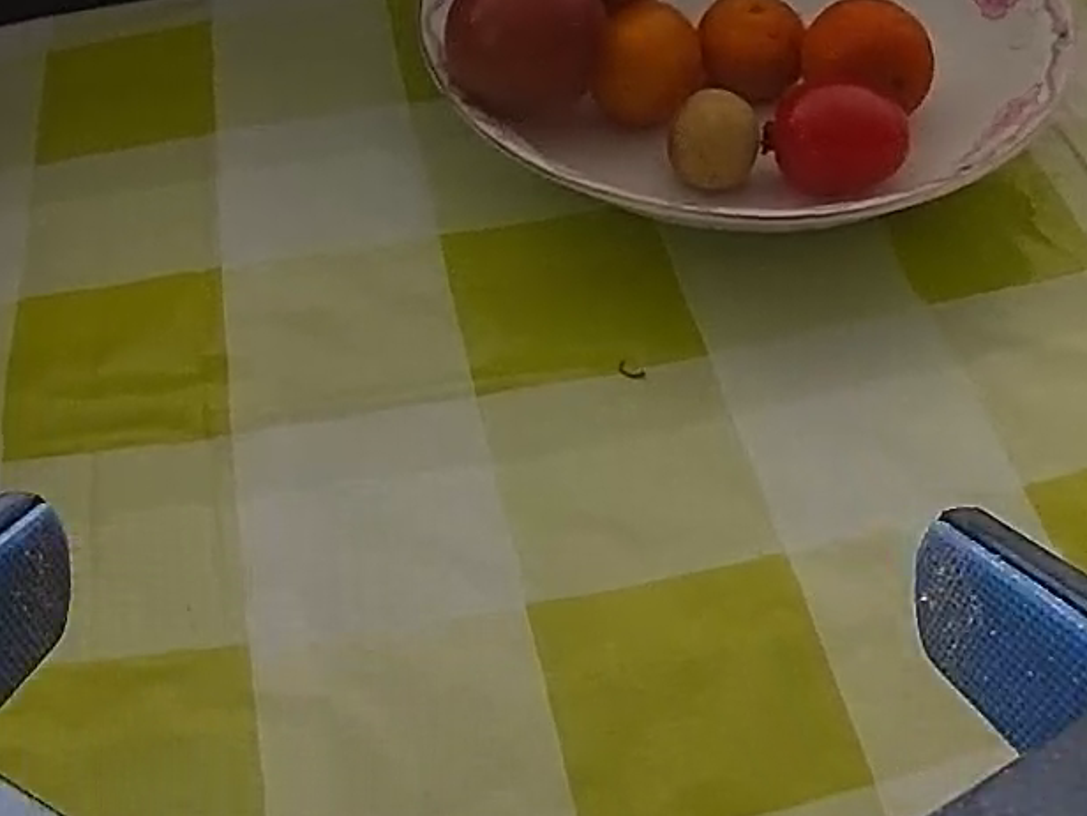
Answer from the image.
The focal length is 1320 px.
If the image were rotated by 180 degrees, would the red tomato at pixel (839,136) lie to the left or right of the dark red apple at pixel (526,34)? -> left
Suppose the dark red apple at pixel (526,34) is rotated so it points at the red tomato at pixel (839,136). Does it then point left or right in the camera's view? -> right
